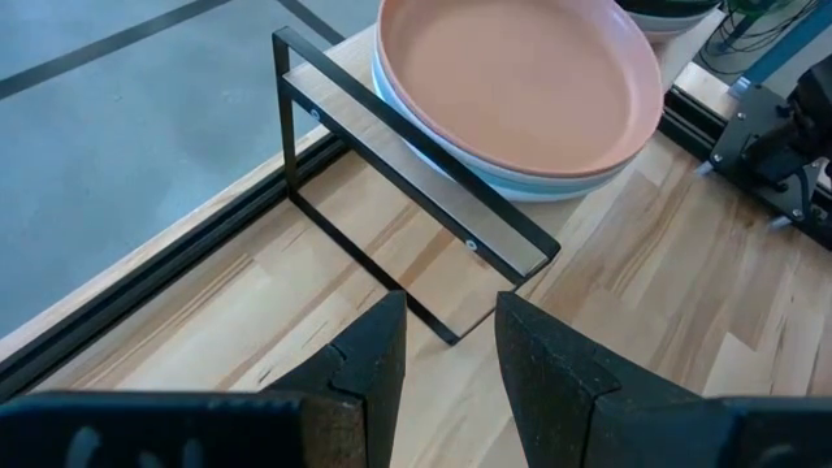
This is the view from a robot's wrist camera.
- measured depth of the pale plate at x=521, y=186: 23 centimeters
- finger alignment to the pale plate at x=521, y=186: 5 centimeters to the right, 0 centimeters up
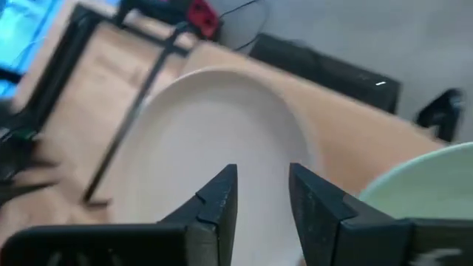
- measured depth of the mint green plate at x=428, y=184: 14 centimeters
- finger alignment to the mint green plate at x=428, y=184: 10 centimeters to the right, 2 centimeters down
